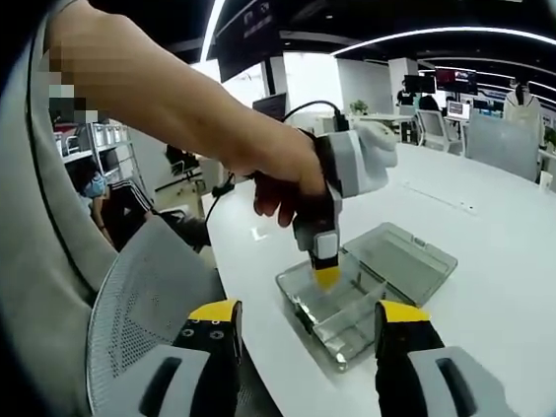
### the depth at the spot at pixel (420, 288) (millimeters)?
221 millimeters

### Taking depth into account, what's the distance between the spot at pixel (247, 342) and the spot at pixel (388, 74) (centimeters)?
680.7 centimeters

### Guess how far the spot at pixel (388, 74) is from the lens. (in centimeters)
454.5 centimeters

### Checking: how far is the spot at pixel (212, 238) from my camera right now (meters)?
0.508 meters

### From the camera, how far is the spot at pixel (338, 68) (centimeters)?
425.3 centimeters

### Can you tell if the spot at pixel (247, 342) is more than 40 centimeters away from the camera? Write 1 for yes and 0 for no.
0

